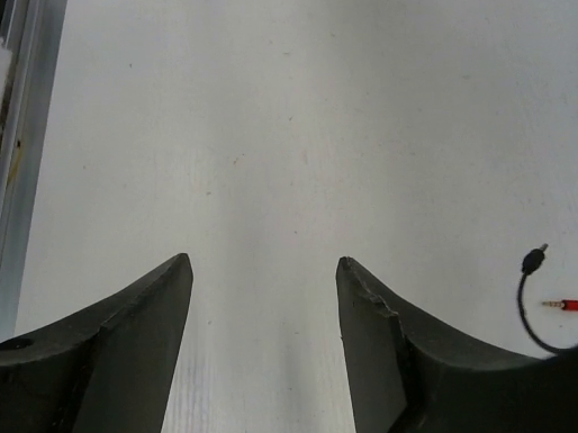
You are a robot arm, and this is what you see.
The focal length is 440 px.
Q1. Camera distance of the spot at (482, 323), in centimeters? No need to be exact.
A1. 29 cm, roughly.

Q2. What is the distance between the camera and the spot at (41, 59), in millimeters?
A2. It's roughly 391 mm from the lens.

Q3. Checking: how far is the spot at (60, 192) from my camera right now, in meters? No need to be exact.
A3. I'd estimate 0.33 m.

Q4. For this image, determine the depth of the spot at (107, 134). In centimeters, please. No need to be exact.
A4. Estimated at 35 cm.

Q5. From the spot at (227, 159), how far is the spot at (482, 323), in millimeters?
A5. My estimate is 215 mm.

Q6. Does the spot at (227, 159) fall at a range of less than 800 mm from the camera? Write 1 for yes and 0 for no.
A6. 1

